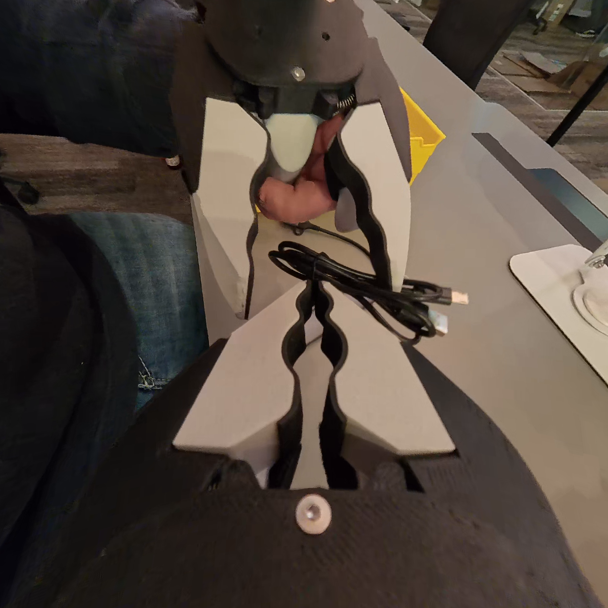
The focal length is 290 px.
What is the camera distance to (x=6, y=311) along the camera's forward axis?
0.614ft

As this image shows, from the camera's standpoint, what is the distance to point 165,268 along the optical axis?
35.0 cm

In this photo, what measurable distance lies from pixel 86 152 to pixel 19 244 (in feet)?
5.637

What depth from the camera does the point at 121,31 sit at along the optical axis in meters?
0.227

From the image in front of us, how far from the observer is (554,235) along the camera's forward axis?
46.3 cm

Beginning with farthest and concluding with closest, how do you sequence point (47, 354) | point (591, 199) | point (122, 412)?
point (591, 199) > point (122, 412) > point (47, 354)

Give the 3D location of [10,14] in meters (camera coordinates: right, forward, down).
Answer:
(-0.217, 0.231, -0.214)

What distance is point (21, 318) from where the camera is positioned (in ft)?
0.642

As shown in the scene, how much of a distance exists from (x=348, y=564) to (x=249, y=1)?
0.629 ft

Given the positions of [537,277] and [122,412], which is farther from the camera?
[537,277]

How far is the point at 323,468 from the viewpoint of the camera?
9.36 inches

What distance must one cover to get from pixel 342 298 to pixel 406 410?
5.5cm

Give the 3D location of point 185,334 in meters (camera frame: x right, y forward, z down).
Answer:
(-0.131, 0.328, 0.034)

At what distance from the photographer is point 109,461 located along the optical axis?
6.1cm

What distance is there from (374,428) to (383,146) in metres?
0.131

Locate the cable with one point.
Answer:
[371,285]

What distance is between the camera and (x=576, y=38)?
410.0cm

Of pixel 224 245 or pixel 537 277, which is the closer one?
pixel 224 245
